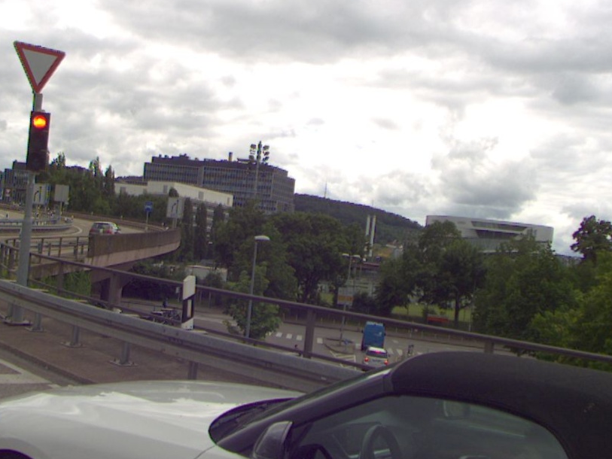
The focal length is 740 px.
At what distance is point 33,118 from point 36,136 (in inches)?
10.5

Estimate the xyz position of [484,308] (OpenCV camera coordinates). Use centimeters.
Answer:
(1425, 624, 6172)

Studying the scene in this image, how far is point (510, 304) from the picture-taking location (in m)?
53.8

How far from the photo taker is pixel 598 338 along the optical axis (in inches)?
912

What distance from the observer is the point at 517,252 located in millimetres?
64984

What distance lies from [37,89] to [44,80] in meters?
0.18

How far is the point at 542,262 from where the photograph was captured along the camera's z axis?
179 ft

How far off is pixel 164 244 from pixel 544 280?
87.2ft

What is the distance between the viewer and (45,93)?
13.7 m

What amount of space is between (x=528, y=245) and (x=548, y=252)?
7.33 metres

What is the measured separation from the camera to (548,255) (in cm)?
5441

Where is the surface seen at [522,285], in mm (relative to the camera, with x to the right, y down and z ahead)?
(15252, 3894, 54576)

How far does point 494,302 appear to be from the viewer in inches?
2418

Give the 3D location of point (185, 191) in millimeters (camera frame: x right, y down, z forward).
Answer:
(-9899, -2977, 60042)

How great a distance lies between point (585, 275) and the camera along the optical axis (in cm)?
7031

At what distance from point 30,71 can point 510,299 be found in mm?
46318

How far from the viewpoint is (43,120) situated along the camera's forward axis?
36.8 ft
